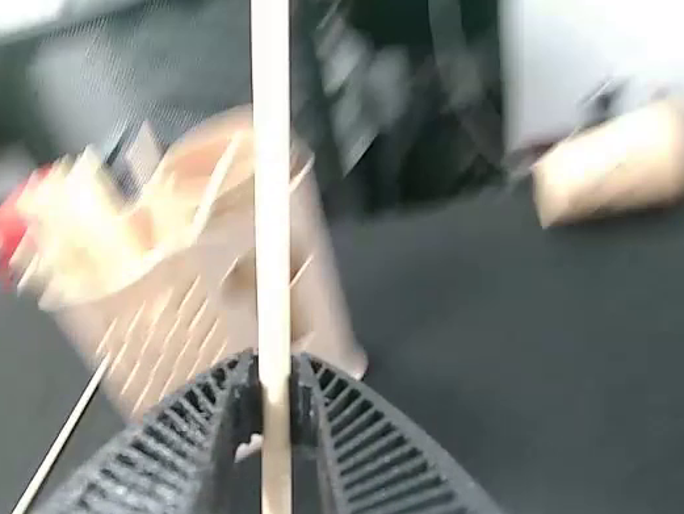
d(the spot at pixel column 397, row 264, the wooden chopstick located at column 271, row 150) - 35 centimetres
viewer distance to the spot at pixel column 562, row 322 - 38 centimetres
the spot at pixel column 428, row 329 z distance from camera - 40 centimetres
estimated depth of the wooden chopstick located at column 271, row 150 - 12 centimetres
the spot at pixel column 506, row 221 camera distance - 47 centimetres
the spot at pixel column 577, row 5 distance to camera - 163 centimetres
